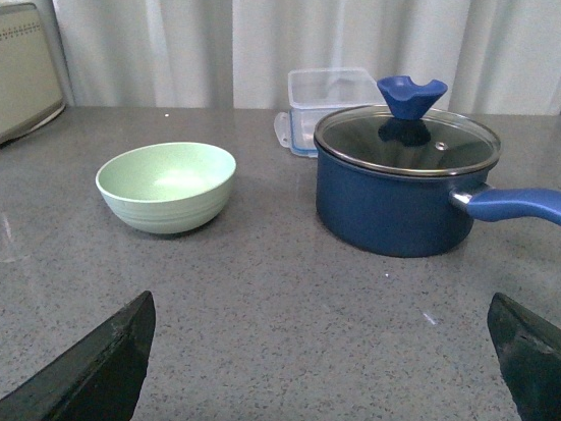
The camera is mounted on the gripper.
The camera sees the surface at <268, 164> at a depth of 543 mm.
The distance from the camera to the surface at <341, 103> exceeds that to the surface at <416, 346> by 457 mm.
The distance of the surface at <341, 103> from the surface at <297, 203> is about 354 mm.
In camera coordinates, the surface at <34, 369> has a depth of 266 mm.
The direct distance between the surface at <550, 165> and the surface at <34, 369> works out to 623 mm.
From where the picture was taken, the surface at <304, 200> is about 457 mm away.
